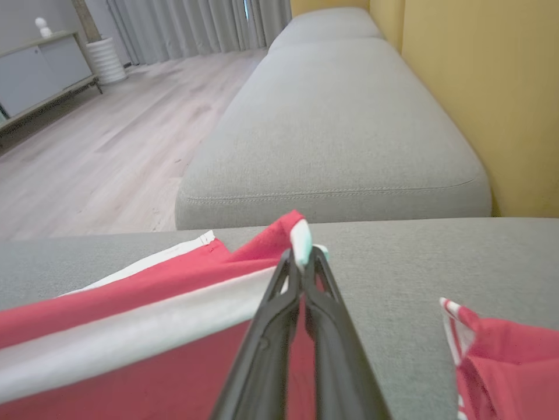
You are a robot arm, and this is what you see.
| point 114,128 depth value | 188.8 cm |
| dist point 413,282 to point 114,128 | 207.9 cm |
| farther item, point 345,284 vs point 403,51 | point 403,51 |
